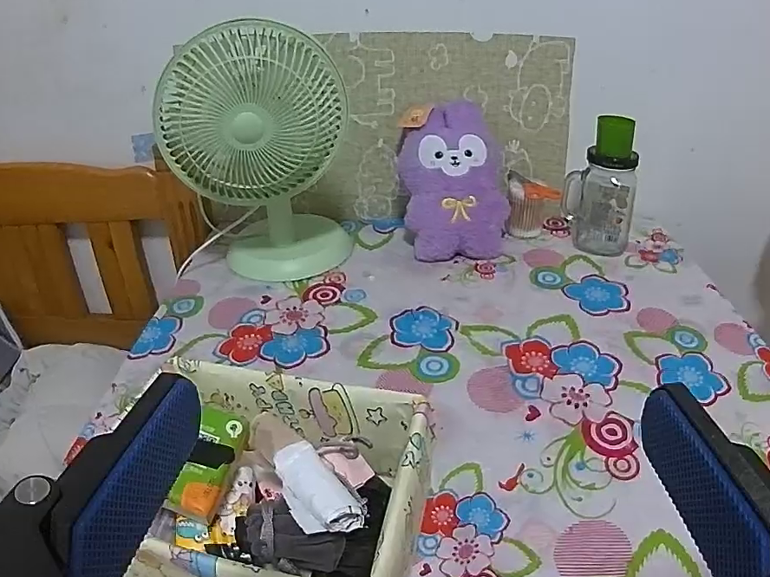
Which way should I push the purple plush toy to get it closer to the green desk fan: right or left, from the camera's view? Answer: left
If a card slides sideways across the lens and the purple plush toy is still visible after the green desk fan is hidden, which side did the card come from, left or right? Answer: left
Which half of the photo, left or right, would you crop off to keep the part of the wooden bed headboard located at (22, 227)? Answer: right
